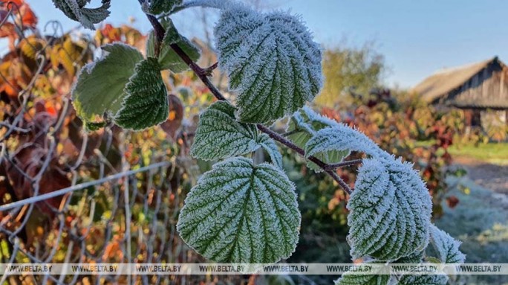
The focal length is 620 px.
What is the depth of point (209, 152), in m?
0.353
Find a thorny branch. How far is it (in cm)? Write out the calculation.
Position in the image: (220, 97)
Endpoints: (139, 0), (351, 192)
Size in the image = √((351 − 139)² + (192 − 0)²) = 286 px
True size ≈ 16.0 cm
Depth = focal length × true size / size in the image = 620 × 16.0 / 286 = 34.7 cm
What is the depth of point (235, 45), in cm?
29.7
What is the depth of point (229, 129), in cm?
35.3
